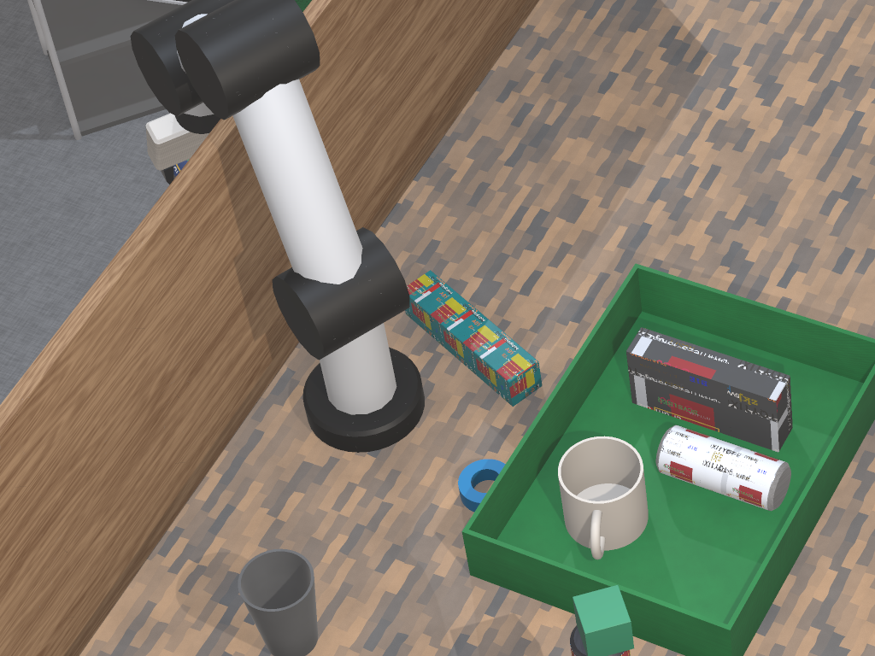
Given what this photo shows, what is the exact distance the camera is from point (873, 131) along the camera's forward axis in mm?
3291

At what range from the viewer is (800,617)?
2.854 m

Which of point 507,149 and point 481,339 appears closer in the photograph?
point 481,339

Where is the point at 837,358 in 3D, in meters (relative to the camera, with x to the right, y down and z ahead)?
(0.429, 0.032, 3.032)

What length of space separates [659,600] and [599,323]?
0.374 meters

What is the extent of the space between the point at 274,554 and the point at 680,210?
688 millimetres

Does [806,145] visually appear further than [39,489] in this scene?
Yes

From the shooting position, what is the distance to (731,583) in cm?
288.8

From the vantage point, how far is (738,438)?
3.011 m

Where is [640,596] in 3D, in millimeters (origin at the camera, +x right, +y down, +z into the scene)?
(201, 266, 2803)

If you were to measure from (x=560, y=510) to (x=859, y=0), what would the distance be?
0.841 m

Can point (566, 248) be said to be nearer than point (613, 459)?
No

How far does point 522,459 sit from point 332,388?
0.227 m

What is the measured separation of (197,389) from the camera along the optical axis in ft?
10.052

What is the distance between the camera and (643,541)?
2.938 meters

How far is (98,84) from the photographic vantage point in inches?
191.54

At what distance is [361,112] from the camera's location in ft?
10.585

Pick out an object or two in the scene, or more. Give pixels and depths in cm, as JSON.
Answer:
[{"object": "box", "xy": [473, 338], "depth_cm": 309.6}, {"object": "mug", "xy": [603, 494], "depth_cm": 297.9}]
